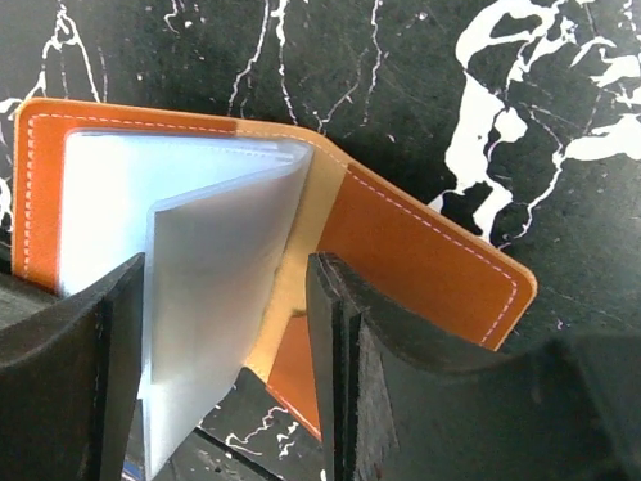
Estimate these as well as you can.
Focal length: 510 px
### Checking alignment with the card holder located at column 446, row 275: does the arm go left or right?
right

